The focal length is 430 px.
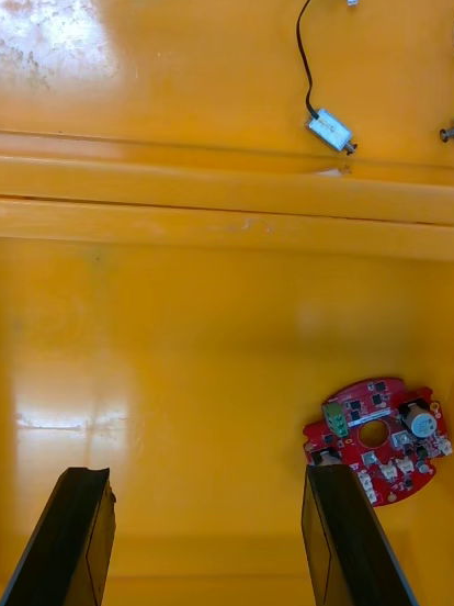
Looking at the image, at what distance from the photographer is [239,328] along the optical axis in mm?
257

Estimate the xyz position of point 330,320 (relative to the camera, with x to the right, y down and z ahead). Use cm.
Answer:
(6.2, 1.0, 26.1)

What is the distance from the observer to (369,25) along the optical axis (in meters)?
0.199

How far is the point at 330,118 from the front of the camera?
8.10 inches

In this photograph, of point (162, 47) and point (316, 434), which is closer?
point (162, 47)

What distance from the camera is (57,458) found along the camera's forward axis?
281 millimetres

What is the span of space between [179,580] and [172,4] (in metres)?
0.376

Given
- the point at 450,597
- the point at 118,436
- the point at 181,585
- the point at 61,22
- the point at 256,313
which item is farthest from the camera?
the point at 181,585

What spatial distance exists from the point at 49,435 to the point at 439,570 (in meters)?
0.279

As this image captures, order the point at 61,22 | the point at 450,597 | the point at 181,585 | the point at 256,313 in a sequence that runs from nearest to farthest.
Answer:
the point at 61,22 < the point at 256,313 < the point at 450,597 < the point at 181,585

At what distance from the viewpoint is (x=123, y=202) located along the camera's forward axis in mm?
159

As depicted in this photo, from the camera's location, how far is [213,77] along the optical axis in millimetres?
202

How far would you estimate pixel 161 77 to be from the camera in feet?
0.654

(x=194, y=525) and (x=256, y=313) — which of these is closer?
(x=256, y=313)

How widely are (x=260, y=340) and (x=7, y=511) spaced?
211mm

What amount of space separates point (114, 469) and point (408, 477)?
7.61 inches

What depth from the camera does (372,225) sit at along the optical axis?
0.559 feet

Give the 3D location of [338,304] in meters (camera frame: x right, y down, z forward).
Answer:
(0.066, 0.001, 0.257)

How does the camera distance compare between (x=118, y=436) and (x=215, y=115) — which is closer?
(x=215, y=115)

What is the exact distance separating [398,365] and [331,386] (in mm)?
44

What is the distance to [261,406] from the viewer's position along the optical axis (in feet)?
0.919

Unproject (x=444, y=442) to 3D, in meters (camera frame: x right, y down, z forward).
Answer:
(0.138, 0.088, 0.281)

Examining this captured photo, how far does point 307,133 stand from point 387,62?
0.051 m
